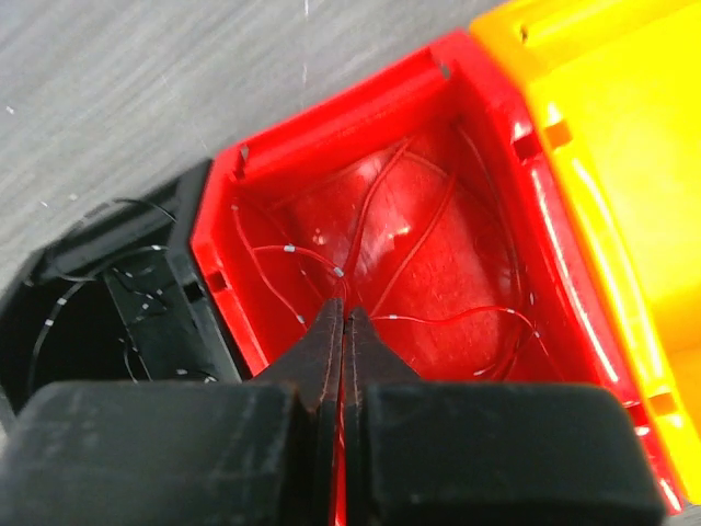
The camera's distance to point (370, 402) comes out to 0.038 meters.
Point (370, 402) and point (682, 287) sit about 0.211 meters from each other.
The z-distance from the camera to point (236, 126) is 0.225 meters.
From where the picture was taken, point (486, 152) is about 0.161 meters away.
